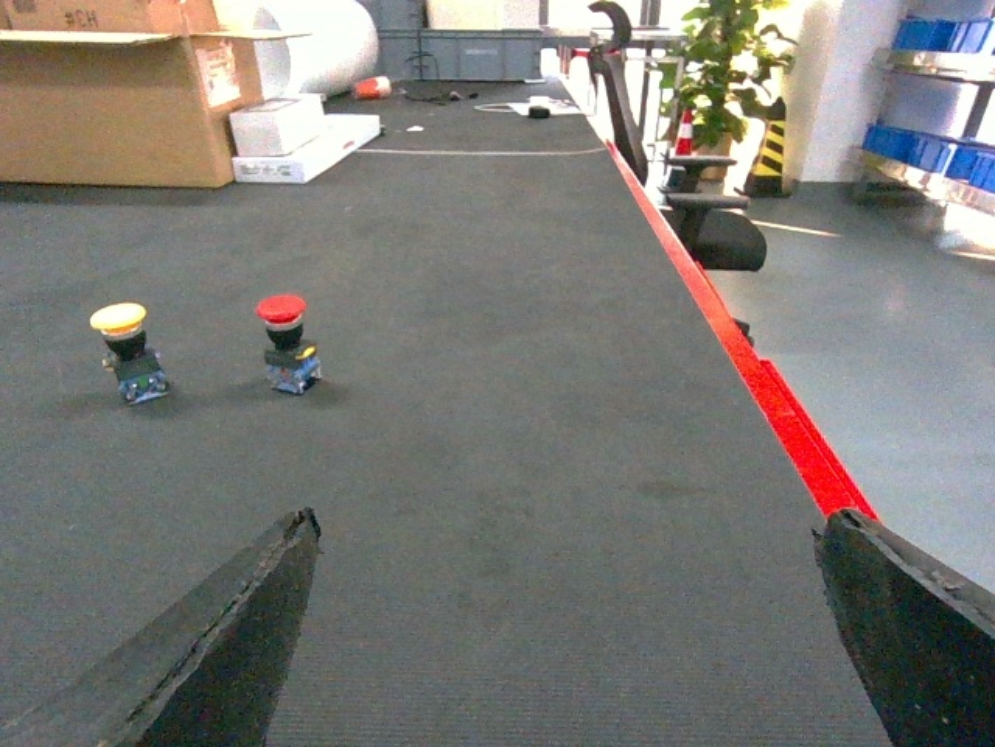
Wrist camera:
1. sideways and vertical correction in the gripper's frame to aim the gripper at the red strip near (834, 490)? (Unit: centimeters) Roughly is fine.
Right: 22 centimeters / down: 22 centimeters.
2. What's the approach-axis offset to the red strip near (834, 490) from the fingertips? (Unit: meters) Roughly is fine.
0.27 meters.
